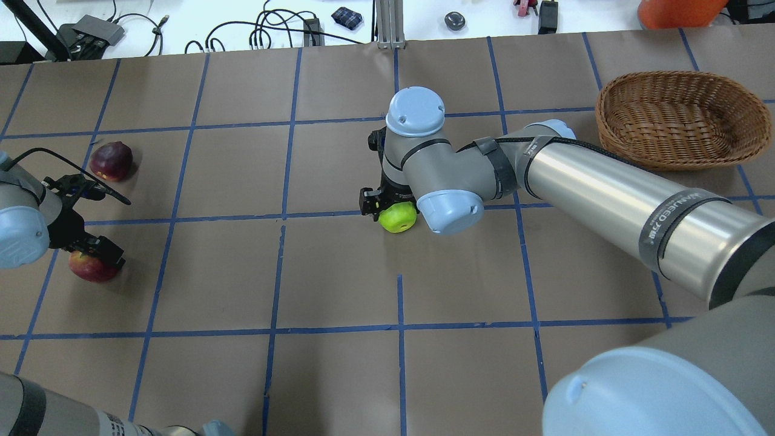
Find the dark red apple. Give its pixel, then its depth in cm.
(112, 161), 90.2 cm
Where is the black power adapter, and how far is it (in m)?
(548, 10), 1.179 m
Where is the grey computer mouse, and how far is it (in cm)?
(455, 20), 119.5 cm
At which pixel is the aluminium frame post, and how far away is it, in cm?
(389, 14), 97.3 cm
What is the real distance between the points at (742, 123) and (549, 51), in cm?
43.5
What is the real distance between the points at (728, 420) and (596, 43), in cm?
107.1
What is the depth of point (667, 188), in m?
0.360
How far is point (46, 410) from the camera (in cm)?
34.9
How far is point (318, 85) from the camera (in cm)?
103.8
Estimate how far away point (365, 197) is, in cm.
74.3
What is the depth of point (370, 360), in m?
0.768
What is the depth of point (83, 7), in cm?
131.9
